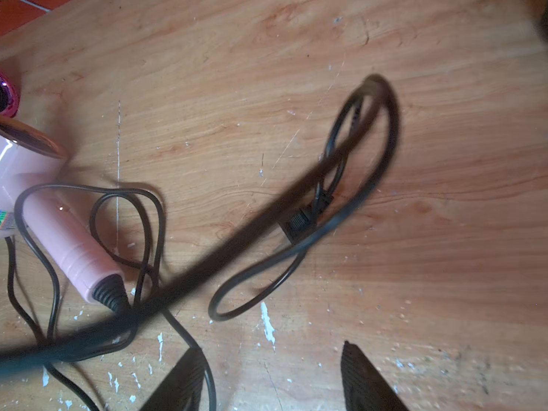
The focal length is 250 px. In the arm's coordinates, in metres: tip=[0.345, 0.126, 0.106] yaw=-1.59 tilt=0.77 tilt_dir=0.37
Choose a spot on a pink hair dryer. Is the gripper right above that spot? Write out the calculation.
Pink hair dryer: pixel (10, 158)
Spot straight below the gripper: (318, 323)
Gap right in the image ~ -0.298 m
Gap up in the image ~ 0.136 m
Image right, in the arm's axes = (cos(yaw), sin(yaw)) = (cos(-1.59), sin(-1.59)) = (-0.019, -1.000)
Image up, in the arm's axes = (-sin(yaw), cos(yaw)) = (1.000, -0.019)
Move = gap right * image right + gap up * image up = -0.298 * (-0.019, -1.000) + 0.136 * (1.000, -0.019) = (0.142, 0.295) m
Target = tip + move = (0.345, 0.126) + (0.142, 0.295) = (0.487, 0.421) m
Distance to move = sqrt(0.142**2 + 0.295**2) = 0.327 m
Lined up (within 0.02 m)? 0.327 >= 0.02, so no
